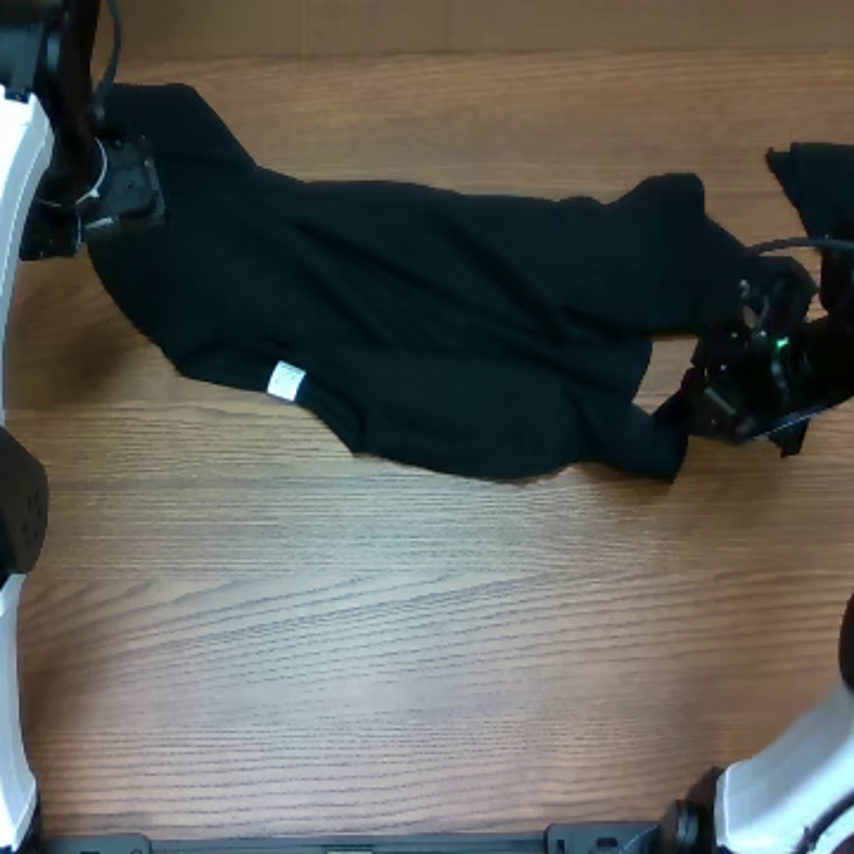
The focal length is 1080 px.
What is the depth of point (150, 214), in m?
0.756
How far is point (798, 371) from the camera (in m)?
0.734
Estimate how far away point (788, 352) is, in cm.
74.6
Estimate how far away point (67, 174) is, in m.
0.696
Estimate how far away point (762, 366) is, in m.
0.758
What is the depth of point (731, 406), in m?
0.775
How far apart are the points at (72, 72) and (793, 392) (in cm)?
51.7
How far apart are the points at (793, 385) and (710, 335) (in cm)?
7.3
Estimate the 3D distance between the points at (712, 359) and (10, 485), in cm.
50.6
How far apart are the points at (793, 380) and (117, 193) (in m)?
0.479
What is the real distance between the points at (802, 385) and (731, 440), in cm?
8.0
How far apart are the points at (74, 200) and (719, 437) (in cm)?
49.8
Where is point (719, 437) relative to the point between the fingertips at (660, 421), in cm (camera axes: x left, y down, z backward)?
-2.2, 1.3, 6.7
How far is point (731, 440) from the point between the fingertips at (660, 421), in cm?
8.0
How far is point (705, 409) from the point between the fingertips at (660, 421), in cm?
8.9
